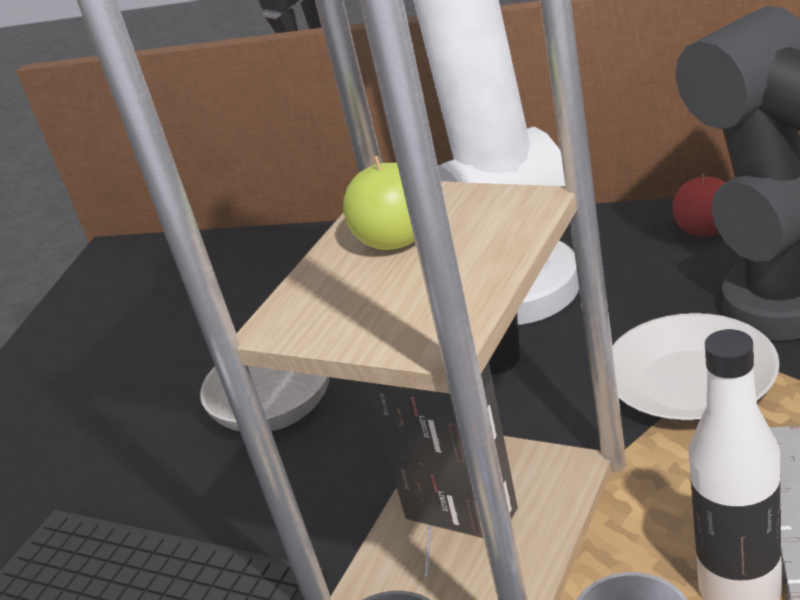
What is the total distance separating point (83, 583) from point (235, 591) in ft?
0.476

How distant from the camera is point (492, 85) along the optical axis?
1.036 meters

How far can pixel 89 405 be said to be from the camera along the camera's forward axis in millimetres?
1182

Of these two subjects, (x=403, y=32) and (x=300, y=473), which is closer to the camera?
(x=403, y=32)

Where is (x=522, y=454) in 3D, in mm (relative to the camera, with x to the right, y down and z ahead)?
(110, 138, 955)

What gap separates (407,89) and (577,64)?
250 mm

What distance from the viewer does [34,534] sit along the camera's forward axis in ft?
3.286

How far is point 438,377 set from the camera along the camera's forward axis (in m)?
0.638

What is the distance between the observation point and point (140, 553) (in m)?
0.947

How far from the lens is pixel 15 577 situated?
37.74 inches

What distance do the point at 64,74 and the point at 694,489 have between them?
39.13 inches

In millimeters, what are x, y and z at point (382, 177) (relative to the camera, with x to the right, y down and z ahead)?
(-12, -85, 738)

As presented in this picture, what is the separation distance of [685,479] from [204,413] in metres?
0.500

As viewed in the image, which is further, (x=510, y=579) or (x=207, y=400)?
(x=207, y=400)

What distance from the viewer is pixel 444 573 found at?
860 mm

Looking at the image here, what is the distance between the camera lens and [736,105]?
927mm

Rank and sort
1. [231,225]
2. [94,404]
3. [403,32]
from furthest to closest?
[231,225]
[94,404]
[403,32]
